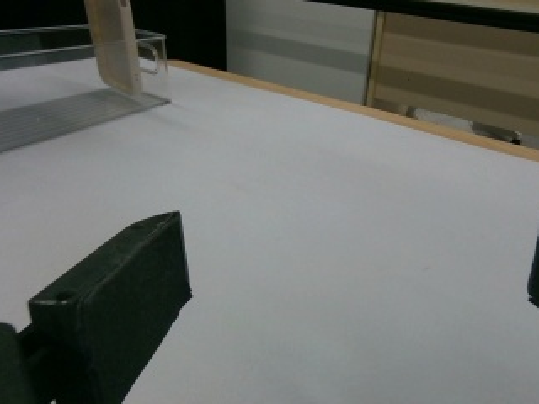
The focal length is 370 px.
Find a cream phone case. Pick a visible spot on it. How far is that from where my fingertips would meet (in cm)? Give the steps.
Where the fingertips would meet: pixel (354, 223), depth ≈ 11.2 cm
Cream phone case: pixel (115, 31), depth ≈ 37.6 cm
Ahead = object depth - fingertip depth = 37.6 - 11.2 = 26.4 cm
Right of the fingertips ≈ -22.7 cm
Down from the fingertips ≈ -18.3 cm
Total distance = √(ahead² + right² + down²) = √(26.4² + (-22.7)² + (-18.3)²) = 39.3 cm
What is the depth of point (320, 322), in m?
0.184
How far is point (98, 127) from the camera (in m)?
0.362
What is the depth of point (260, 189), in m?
0.286
